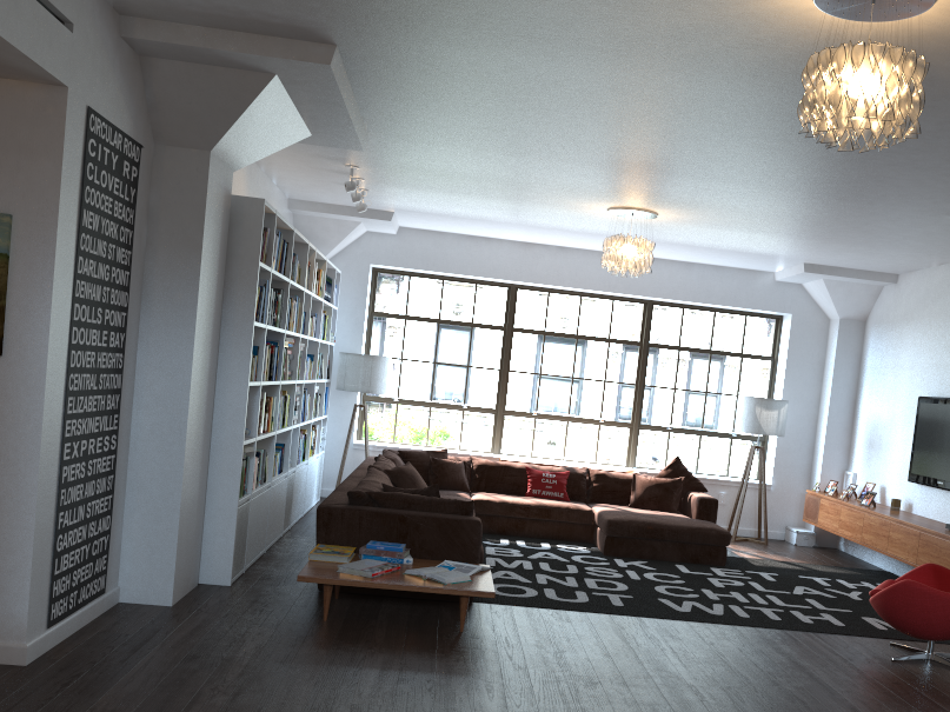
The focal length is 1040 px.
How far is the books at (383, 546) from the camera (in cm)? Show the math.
Endpoints: (365, 545), (406, 548)
True span ≈ 25.4 cm
Span in the image = √((406 - 365)² + (548 - 545)²) = 41 px
Depth = focal length · true span / span in the image = 1040 · 25.4 / 41 = 644.3 cm
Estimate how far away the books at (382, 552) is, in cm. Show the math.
Endpoints: (359, 551), (412, 556)
True span ≈ 32.9 cm
Span in the image = √((412 - 359)² + (556 - 551)²) = 53 px
Depth = focal length · true span / span in the image = 1040 · 32.9 / 53 = 645.6 cm
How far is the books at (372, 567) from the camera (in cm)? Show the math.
Endpoints: (337, 568), (399, 568)
True span ≈ 36.3 cm
Span in the image = 399 - 337 = 62 px
Depth = focal length · true span / span in the image = 1040 · 36.3 / 62 = 608.9 cm
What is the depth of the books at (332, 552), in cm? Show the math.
Endpoints: (310, 551), (355, 556)
True span ≈ 27.8 cm
Span in the image = √((355 - 310)² + (556 - 551)²) = 45 px
Depth = focal length · true span / span in the image = 1040 · 27.8 / 45 = 642.5 cm
